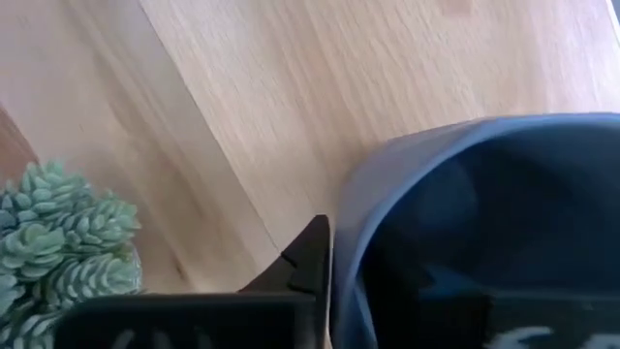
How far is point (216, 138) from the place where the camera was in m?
0.155

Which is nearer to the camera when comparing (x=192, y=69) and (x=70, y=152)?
(x=192, y=69)

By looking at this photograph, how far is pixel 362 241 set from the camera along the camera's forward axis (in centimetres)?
7.4

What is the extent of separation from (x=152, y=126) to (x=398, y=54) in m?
0.151

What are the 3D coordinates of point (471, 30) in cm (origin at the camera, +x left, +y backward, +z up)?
(-7.4, -14.8, 6.9)

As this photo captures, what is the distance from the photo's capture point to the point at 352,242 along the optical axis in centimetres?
7.8

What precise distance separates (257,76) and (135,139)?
10.0 cm

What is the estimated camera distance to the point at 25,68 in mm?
189

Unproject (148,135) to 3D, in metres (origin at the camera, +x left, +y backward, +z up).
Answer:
(0.105, -0.196, 0.025)

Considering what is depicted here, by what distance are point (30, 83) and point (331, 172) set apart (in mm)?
193

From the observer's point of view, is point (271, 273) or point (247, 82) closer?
point (271, 273)

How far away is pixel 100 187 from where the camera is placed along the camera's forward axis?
0.658ft

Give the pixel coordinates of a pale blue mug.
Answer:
(484,233)

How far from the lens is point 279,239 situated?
0.534 feet

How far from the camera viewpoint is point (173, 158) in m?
0.199

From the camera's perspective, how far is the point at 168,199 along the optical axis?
20.2 centimetres

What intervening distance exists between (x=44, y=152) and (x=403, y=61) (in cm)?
22.2

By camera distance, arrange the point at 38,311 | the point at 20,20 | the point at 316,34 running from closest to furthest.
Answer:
the point at 38,311, the point at 316,34, the point at 20,20
